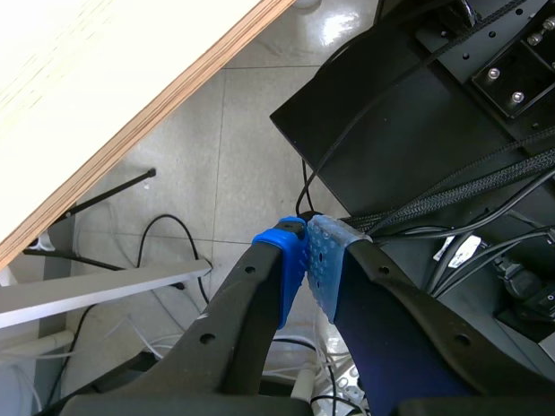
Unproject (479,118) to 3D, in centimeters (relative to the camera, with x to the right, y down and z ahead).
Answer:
(18.9, -8.4, 32.9)

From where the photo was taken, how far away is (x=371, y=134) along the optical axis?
0.35 metres

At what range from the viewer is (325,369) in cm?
84.9

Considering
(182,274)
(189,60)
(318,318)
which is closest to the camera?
(189,60)

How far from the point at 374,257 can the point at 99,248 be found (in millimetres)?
1084

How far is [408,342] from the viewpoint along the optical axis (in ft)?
0.23

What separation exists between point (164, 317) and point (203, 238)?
0.25 meters

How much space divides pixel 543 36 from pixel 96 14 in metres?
0.35

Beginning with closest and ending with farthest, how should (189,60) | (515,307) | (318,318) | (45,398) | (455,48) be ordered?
(189,60) < (515,307) < (455,48) < (318,318) < (45,398)

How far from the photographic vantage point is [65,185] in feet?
0.52

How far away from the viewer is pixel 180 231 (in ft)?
3.19

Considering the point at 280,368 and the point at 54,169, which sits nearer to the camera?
the point at 54,169

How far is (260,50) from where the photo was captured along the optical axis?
946 millimetres

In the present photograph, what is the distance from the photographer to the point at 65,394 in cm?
102.4

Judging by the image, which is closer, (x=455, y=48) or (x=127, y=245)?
(x=455, y=48)

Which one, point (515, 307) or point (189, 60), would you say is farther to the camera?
point (515, 307)

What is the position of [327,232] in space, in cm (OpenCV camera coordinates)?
(1.5, 0.8, 10.8)

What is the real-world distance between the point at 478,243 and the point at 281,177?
0.65m

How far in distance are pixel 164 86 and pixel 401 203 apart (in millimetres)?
258

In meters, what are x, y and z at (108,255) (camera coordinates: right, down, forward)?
(-0.491, 0.137, 1.016)

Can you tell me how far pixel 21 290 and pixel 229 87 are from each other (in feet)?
2.38

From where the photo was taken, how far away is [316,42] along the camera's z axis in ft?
2.99

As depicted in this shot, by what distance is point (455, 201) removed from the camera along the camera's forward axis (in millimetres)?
310
